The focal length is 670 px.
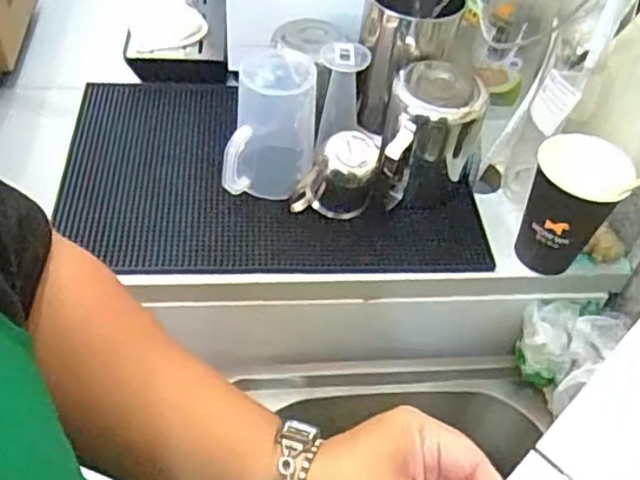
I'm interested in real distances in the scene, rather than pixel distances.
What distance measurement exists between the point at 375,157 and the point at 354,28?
0.569 feet

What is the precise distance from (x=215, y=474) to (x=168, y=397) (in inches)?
1.73

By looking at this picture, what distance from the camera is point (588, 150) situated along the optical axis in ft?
2.05

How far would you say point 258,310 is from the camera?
2.221 feet

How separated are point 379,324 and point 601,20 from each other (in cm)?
36.5

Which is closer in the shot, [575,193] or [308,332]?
[575,193]

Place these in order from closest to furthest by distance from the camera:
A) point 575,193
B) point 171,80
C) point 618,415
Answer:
point 618,415 → point 575,193 → point 171,80

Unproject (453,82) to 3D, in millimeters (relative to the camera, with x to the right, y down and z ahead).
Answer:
(133, -156, 661)

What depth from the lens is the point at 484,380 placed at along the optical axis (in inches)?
29.22

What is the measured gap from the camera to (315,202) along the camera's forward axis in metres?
0.71

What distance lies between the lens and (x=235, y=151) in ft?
2.21

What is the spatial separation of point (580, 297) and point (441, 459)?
0.45 m

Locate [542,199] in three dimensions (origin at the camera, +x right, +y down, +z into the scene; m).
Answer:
(0.207, -0.038, 0.617)

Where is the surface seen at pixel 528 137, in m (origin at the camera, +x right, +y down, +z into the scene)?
(0.237, -0.117, 0.756)

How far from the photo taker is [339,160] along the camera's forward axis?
0.66 metres

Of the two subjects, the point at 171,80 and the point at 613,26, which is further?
the point at 171,80

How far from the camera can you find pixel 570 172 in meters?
0.60

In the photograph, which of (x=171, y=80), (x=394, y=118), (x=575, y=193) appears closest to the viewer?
(x=575, y=193)

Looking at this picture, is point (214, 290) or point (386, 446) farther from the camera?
point (214, 290)

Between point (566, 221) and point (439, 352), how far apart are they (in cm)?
21.0

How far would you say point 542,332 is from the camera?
0.69 meters

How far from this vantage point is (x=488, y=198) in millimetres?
755

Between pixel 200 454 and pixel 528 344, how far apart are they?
0.47 metres
